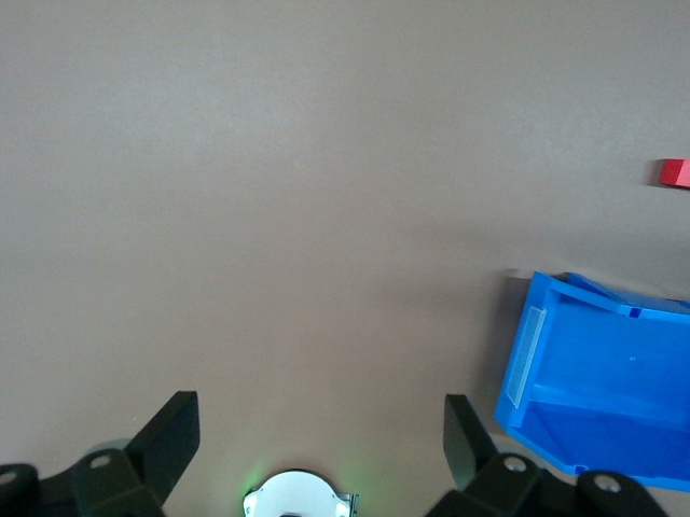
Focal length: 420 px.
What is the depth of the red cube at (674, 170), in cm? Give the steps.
True size ≈ 4.0 cm
Endpoints: (674, 158), (674, 185)
Size in pixels = 185 − 158 = 27 px
Depth = focal length × true size / size in pixels = 420 × 4.0 / 27 = 62.2 cm
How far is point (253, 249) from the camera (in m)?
0.64
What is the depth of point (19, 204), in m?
0.64
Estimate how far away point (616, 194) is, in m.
0.61
